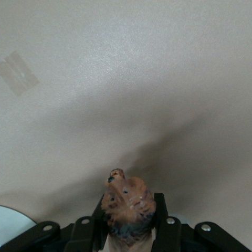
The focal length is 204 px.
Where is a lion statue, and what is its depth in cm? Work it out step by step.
Pixel: (129, 202)
Endpoints: (102, 210), (155, 210)
Span in pixels = 155 - 102 = 53 px
Physical span: about 3.4 cm
Distance from the camera = focal length * physical span / span in pixels = 204 * 3.4 / 53 = 13.1 cm
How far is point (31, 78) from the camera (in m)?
0.164
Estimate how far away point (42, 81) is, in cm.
16.5
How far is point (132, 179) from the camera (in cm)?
14.1
